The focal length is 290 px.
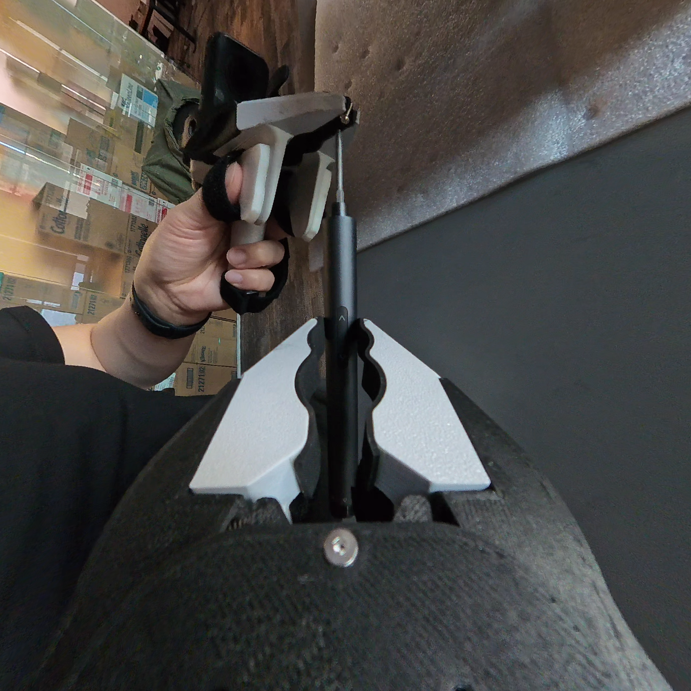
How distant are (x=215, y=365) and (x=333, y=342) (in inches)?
93.95

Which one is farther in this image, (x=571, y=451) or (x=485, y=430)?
(x=571, y=451)

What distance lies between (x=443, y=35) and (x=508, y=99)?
0.080 metres

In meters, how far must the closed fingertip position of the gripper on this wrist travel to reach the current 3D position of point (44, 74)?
3.405

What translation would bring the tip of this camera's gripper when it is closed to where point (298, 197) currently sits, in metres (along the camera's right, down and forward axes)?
(-0.029, -0.083, 0.035)

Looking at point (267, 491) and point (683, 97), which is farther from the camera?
point (683, 97)

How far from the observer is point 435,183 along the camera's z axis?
0.557 feet

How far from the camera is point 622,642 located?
4.3 cm

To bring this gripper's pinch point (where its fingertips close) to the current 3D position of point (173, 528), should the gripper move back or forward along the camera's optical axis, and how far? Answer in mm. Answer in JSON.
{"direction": "back", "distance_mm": 97}

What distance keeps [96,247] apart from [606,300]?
2.646 m

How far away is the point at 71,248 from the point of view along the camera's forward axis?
185.8 cm

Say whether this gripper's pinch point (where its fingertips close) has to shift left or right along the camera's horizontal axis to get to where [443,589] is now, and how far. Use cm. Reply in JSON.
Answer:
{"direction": "right", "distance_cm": 1.7}

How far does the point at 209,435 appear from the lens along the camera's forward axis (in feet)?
0.246

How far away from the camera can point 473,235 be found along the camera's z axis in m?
0.153

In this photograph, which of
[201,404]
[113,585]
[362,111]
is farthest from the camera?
[201,404]

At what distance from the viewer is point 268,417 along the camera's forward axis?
8.0cm

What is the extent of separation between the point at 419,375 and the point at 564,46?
0.556 feet

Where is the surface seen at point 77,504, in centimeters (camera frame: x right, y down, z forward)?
(-16.5, 9.8, 17.9)

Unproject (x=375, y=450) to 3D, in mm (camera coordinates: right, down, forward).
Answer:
(7, 26, 71)

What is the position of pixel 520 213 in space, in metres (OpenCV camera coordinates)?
(0.084, -0.063, 0.139)

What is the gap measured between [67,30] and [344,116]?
3797 millimetres

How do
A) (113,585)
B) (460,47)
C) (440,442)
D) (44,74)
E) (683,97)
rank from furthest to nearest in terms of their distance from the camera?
1. (44,74)
2. (460,47)
3. (683,97)
4. (440,442)
5. (113,585)

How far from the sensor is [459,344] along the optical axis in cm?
14.9

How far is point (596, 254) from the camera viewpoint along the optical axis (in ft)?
0.384

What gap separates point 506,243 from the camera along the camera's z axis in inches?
5.55

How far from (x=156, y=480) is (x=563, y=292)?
0.511 ft

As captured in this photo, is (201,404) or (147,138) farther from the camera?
(147,138)
